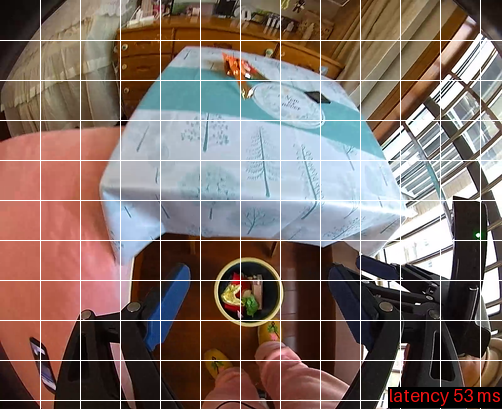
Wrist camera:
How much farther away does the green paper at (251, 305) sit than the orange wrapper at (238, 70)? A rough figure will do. It's 234 millimetres farther away.
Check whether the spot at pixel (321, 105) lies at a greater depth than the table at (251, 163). Yep
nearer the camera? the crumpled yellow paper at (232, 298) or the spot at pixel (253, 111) The spot at pixel (253, 111) is closer.
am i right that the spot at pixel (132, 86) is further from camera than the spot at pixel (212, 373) Yep
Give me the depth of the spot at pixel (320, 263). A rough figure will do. It's 964 millimetres away.
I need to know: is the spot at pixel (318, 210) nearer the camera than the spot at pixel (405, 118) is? Yep
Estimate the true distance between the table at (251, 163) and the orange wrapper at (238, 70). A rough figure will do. approx 310 millimetres
